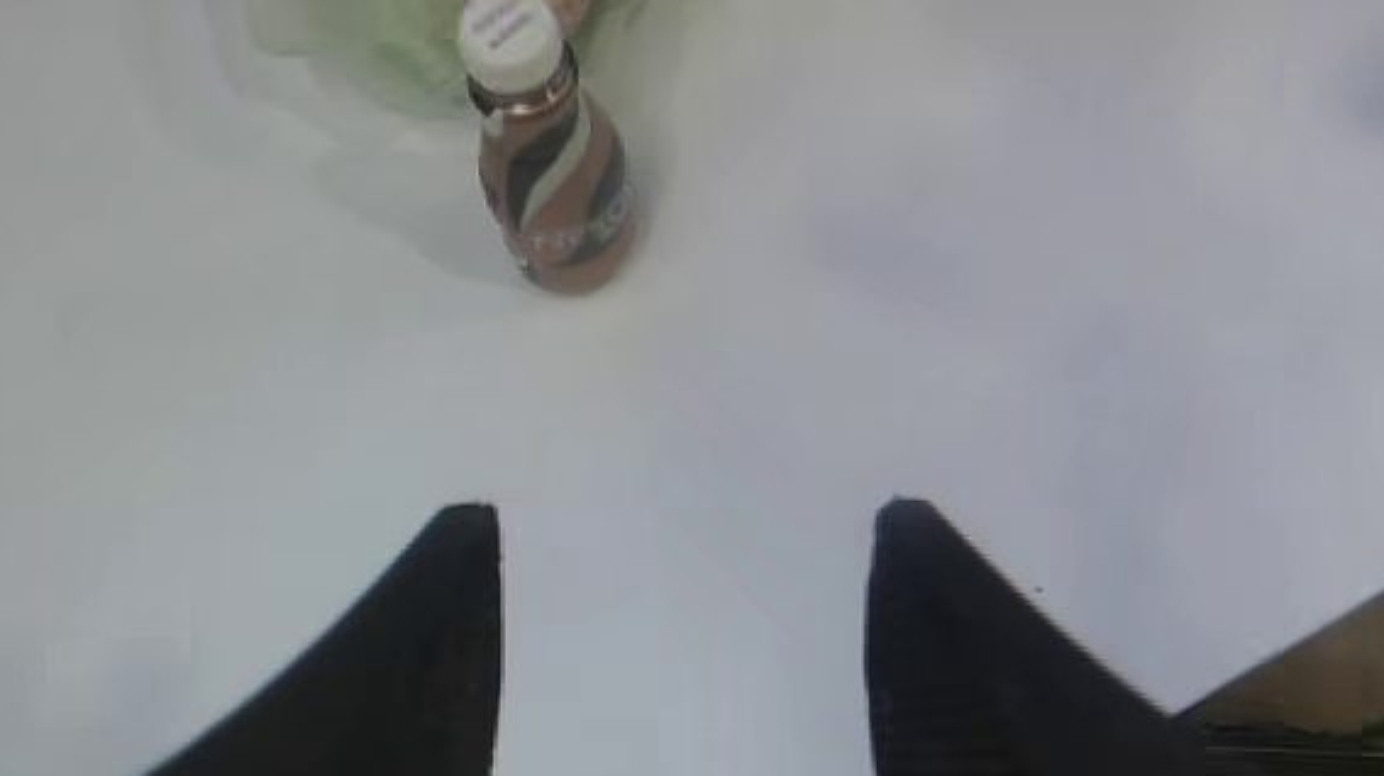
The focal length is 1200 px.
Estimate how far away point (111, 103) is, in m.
0.586
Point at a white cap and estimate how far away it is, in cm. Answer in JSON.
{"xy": [508, 32], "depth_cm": 39.5}
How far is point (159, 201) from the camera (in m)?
0.562
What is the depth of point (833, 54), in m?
0.562
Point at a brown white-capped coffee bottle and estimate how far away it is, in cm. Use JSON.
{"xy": [552, 154], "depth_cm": 42.5}
